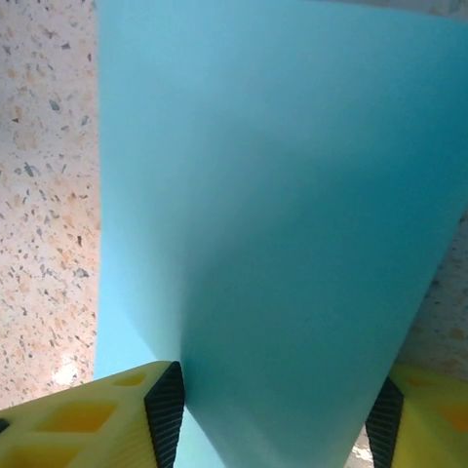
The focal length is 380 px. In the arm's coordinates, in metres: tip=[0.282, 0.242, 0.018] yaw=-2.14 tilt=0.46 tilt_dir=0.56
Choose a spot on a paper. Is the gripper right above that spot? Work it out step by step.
Paper: pixel (296, 146)
Going straight down, the gripper lands at: (275, 375)
Gap right in the picture ≈ 0.005 m
Gap up in the picture ≈ 0.055 m
Picture right, in the arm's axes = (cos(yaw), sin(yaw)) = (cos(-2.14), sin(-2.14)) = (-0.539, -0.842)
Picture up, in the arm's axes = (-sin(yaw), cos(yaw)) = (0.842, -0.539)
Move = gap right × picture right + gap up × picture up = 0.005 × (-0.539, -0.842) + 0.055 × (0.842, -0.539) = (0.044, -0.034) m
Target = tip + move = (0.282, 0.242) + (0.044, -0.034) = (0.326, 0.208) m
Length of the move = √(0.044² + (-0.034)²) = 0.056 m
Lined up (within 0.02 m)? 0.056 ≥ 0.02, so no
